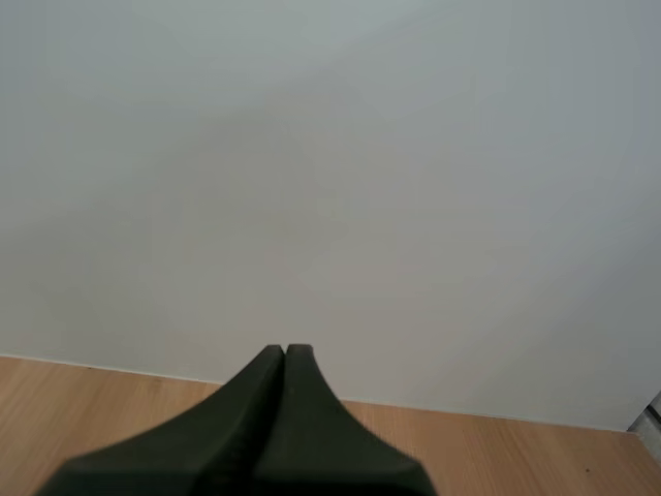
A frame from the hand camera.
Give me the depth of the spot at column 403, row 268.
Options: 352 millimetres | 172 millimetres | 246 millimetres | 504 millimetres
352 millimetres
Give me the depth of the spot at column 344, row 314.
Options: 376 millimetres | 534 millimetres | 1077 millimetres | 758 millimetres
376 millimetres
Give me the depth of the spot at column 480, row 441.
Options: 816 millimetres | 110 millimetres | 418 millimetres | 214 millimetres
418 millimetres
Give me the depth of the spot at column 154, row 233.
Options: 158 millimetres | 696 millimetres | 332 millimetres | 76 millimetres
332 millimetres
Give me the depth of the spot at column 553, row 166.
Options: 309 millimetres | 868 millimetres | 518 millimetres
309 millimetres
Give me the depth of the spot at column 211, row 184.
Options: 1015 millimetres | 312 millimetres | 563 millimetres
312 millimetres
